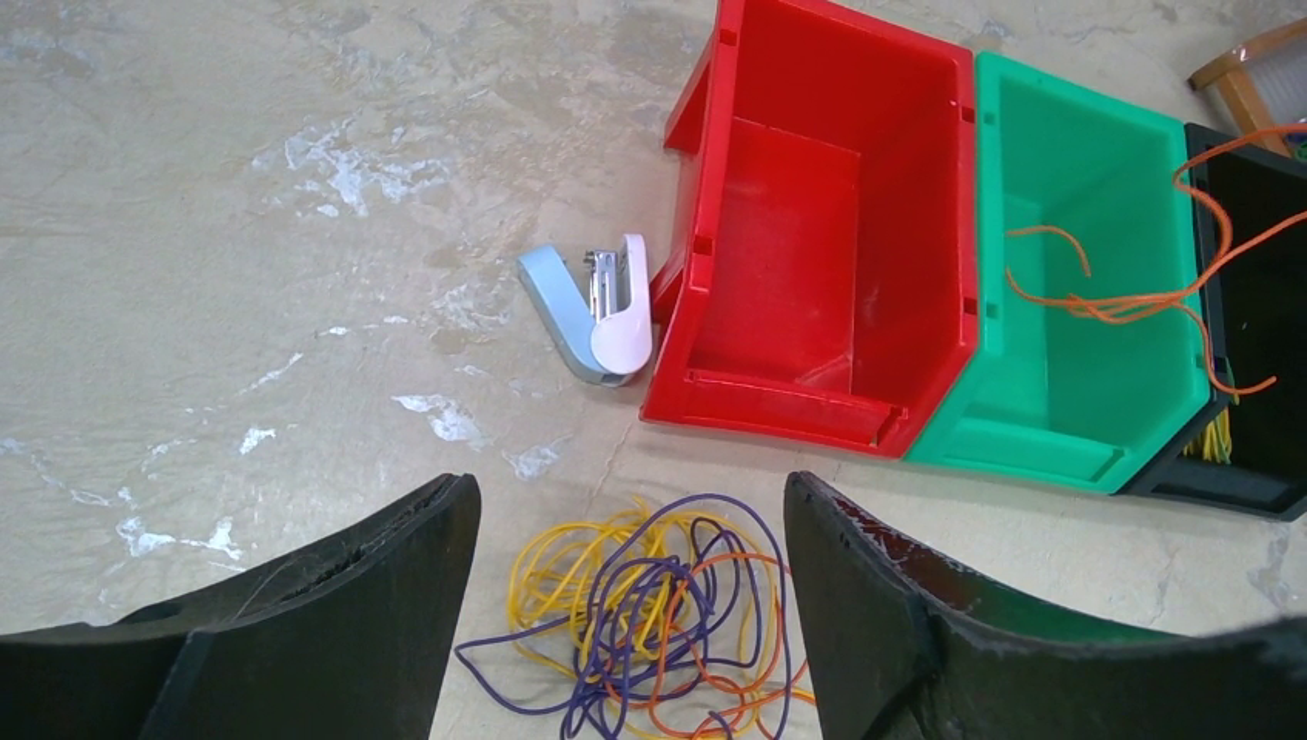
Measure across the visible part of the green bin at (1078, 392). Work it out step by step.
True size ≈ 18.3 cm
Opposite edges: (1047, 481), (1115, 100)
Size in pixels = √((1115 - 1047)² + (481 - 100)²) = 387 px
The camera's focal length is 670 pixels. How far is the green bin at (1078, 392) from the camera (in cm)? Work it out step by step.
Depth = focal length × true size / size in pixels = 670 × 18.3 / 387 = 31.7 cm
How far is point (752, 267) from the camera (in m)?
0.33
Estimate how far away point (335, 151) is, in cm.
28.4
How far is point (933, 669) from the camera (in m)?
0.07
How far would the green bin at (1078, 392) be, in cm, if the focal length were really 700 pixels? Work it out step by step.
Depth = focal length × true size / size in pixels = 700 × 18.3 / 387 = 33.1 cm
